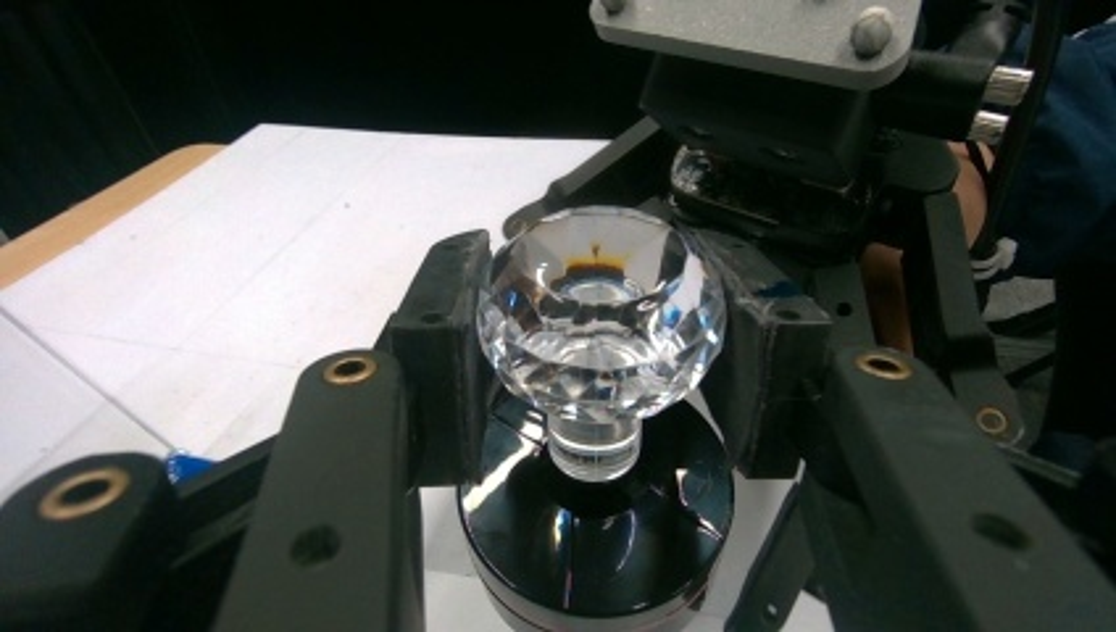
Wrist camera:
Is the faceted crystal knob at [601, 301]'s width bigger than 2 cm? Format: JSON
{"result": true}
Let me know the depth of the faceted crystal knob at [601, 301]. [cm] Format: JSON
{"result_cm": 8.0}
